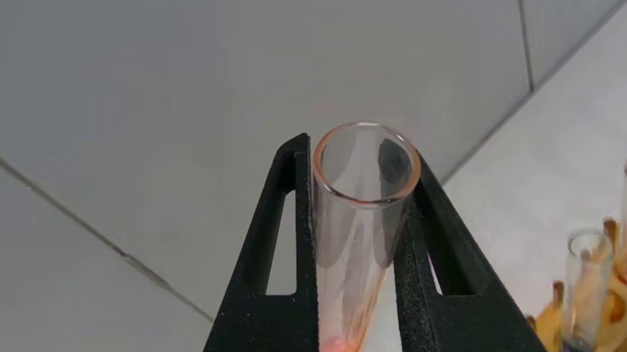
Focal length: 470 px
* **proximity winner point (492, 314) vs point (254, 124):** point (492, 314)
* **proximity winner point (207, 116) vs point (552, 204):** point (207, 116)
* **proximity winner point (211, 237) vs point (489, 83):** point (211, 237)
* **estimated depth of point (269, 102) (cm):** 31.9
* **3D distance between point (254, 124) and point (489, 83) (cm):** 25.6
